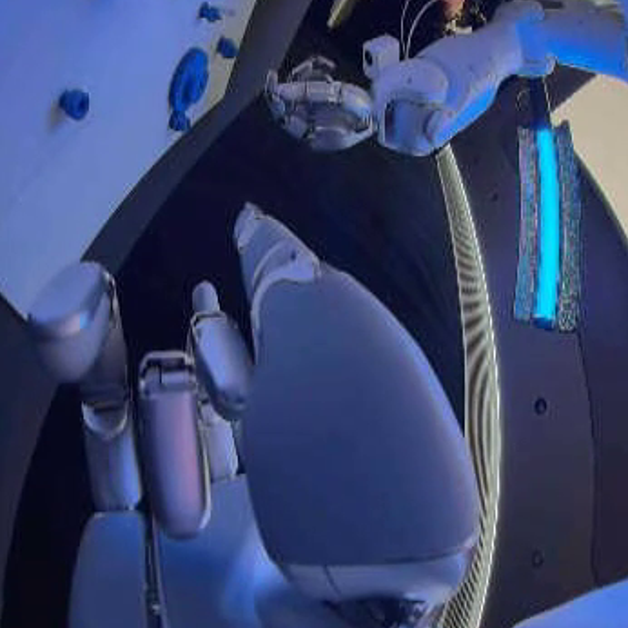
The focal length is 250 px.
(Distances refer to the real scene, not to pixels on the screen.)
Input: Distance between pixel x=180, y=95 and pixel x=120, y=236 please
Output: roughly 162 mm
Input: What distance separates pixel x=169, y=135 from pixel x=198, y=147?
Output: Estimated: 164 mm.
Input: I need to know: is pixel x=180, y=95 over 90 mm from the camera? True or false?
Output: True
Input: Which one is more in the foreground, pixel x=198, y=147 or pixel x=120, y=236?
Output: Closer: pixel x=120, y=236
